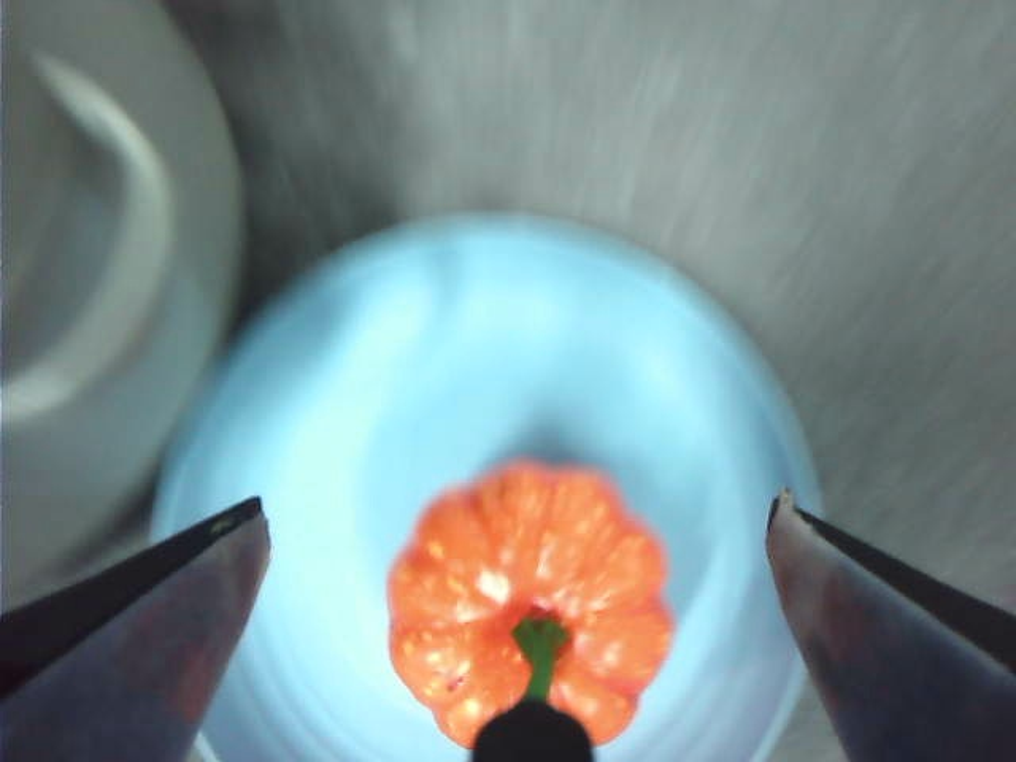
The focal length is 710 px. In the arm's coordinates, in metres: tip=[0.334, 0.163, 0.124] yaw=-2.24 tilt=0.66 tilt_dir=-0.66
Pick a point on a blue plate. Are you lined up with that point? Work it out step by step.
Blue plate: pixel (478, 365)
Where the gripper would land if lowered straight down: (519, 538)
Gap right in the picture ≈ -0.015 m
Gap up in the picture ≈ 0.064 m
Picture right, in the arm's axes = (cos(yaw), sin(yaw)) = (cos(-2.24), sin(-2.24)) = (-0.620, -0.784)
Picture up, in the arm's axes = (-sin(yaw), cos(yaw)) = (0.784, -0.620)
Move = gap right × picture right + gap up × picture up = -0.015 × (-0.620, -0.784) + 0.064 × (0.784, -0.620) = (0.059, -0.028) m
Goal = tip + move = (0.334, 0.163) + (0.059, -0.028) = (0.393, 0.135) m
Length of the move = √(0.059² + (-0.028)²) = 0.065 m
Lined up (within 0.02 m)? 0.065 ≥ 0.02, so no
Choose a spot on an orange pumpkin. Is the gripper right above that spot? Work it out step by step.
Orange pumpkin: pixel (527, 621)
Where the gripper would land if lowered straight down: (519, 538)
Gap right in the picture ≈ 0.003 m
Gap up in the picture ≈ -0.020 m
Picture right, in the arm's axes = (cos(yaw), sin(yaw)) = (cos(-2.24), sin(-2.24)) = (-0.620, -0.784)
Picture up, in the arm's axes = (-sin(yaw), cos(yaw)) = (0.784, -0.620)
Move = gap right × picture right + gap up × picture up = 0.003 × (-0.620, -0.784) + (-0.020) × (0.784, -0.620) = (-0.018, 0.010) m
Goal = tip + move = (0.334, 0.163) + (-0.018, 0.010) = (0.316, 0.173) m
Length of the move = √((-0.018)² + 0.010²) = 0.021 m
Lined up (within 0.02 m)? 0.021 ≥ 0.02, so no
